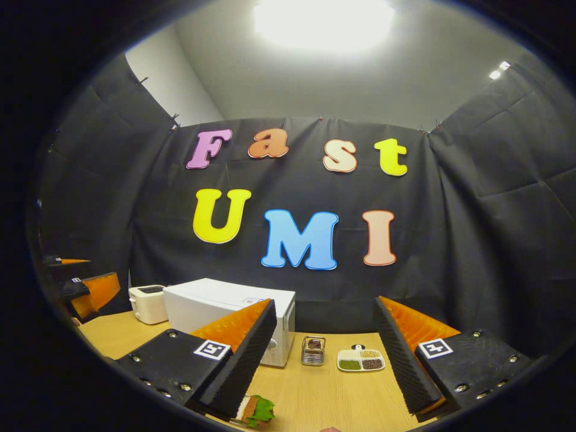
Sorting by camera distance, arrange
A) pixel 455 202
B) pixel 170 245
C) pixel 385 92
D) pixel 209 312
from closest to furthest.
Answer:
1. pixel 209 312
2. pixel 455 202
3. pixel 170 245
4. pixel 385 92

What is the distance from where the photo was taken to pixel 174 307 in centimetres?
48.9

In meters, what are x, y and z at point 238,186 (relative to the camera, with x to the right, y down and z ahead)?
(-0.266, -0.172, 1.001)

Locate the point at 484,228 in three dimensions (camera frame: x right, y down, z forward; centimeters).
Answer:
(80.1, 5.7, 49.4)

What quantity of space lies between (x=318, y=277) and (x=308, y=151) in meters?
0.744

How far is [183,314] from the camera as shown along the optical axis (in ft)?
1.573

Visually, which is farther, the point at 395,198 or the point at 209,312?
the point at 395,198

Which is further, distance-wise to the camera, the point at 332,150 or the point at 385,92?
the point at 385,92

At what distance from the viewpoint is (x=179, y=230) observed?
98.0 cm

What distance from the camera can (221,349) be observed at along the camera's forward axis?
74mm

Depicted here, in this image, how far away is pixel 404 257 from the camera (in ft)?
2.525

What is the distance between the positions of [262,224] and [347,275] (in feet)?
1.567

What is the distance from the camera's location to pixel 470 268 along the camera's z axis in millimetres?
521

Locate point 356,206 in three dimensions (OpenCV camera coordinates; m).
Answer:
(0.325, -0.054, 0.889)

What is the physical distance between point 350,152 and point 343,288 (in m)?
0.801

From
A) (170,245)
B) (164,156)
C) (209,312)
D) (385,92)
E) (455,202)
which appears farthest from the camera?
(385,92)

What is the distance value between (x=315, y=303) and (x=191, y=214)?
0.819 meters

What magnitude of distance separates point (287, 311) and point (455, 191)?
97.4 cm

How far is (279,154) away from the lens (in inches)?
40.54

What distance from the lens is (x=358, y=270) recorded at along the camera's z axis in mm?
800

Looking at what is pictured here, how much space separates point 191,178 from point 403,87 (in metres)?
2.449

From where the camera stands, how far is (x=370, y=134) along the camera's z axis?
1.016 metres

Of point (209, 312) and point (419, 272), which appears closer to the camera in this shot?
point (209, 312)
